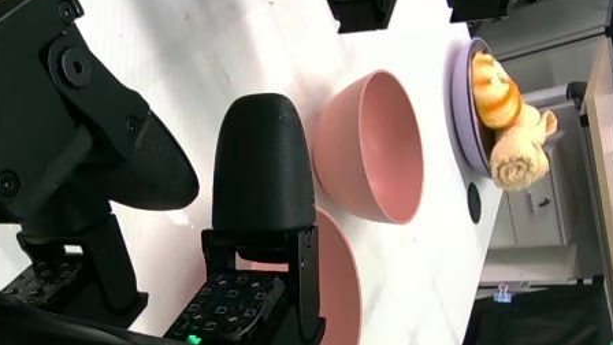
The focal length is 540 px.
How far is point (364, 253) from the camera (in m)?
0.502
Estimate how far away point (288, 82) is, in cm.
43.3
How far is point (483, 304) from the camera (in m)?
0.981
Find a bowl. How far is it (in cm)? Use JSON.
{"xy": [387, 159], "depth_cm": 48.7}
